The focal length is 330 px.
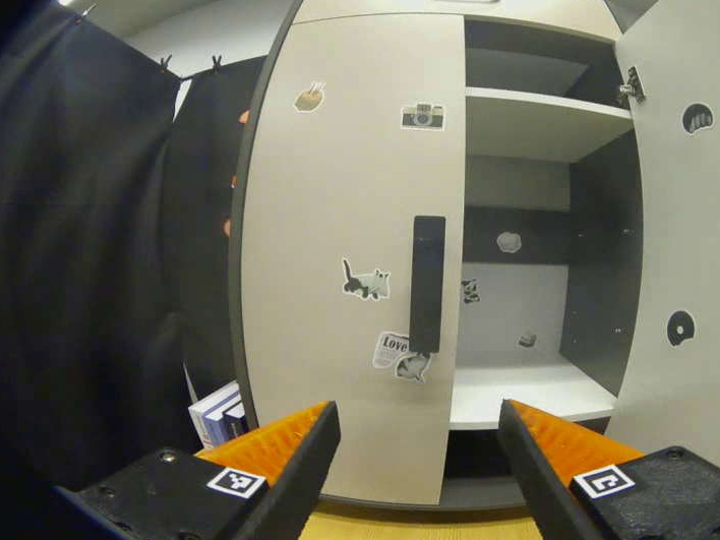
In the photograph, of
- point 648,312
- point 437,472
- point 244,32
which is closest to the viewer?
point 648,312

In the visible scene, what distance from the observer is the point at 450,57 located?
0.306 meters

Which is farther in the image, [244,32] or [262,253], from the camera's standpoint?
[244,32]

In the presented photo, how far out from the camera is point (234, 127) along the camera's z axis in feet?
2.965

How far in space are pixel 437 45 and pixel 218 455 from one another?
47.2 centimetres

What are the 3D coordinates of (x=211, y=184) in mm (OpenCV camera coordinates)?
(-488, -293, 933)

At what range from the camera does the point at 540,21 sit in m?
0.272

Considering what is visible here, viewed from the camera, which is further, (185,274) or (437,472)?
(185,274)

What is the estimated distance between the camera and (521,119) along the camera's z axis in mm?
365

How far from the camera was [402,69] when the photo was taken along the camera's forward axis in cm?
32.0

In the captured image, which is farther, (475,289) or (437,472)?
(475,289)

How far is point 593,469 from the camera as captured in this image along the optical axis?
66mm

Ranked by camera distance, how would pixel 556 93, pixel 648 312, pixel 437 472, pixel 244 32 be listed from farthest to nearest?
pixel 244 32, pixel 556 93, pixel 437 472, pixel 648 312

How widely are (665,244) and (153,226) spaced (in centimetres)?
122.5

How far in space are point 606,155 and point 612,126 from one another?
90 millimetres

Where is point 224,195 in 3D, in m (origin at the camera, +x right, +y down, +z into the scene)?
(-0.431, -0.249, 0.930)

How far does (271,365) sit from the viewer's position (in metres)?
0.386

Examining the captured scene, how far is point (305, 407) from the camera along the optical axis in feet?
1.266

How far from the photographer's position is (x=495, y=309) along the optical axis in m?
0.609

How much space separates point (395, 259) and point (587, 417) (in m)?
0.364

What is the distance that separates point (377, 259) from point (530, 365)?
1.395 feet

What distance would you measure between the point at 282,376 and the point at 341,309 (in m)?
0.133

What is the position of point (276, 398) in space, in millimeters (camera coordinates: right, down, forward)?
(-117, 191, 392)
